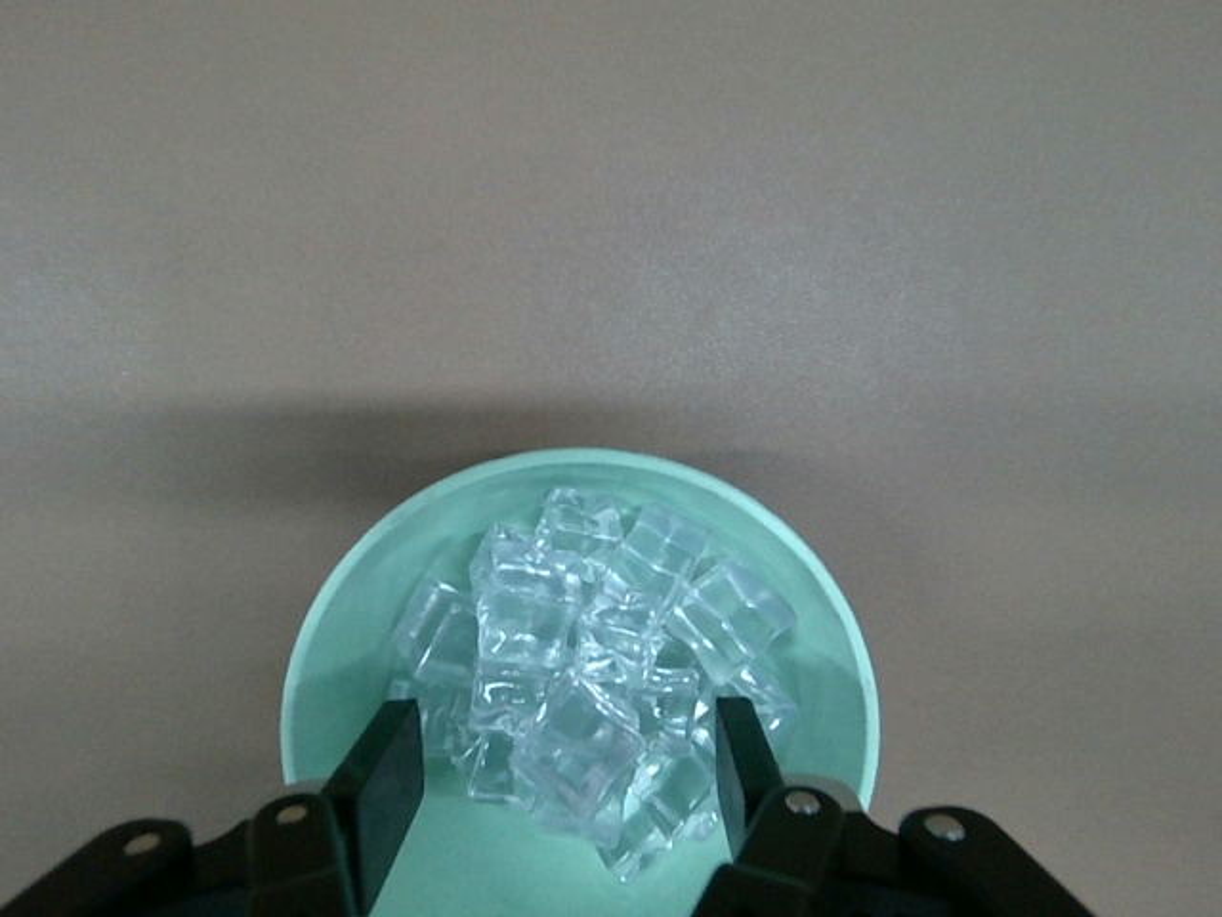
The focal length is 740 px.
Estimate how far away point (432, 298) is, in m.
0.205
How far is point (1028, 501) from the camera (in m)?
0.213
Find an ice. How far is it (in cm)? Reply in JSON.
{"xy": [728, 616], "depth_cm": 19.0}
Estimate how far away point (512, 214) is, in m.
0.203
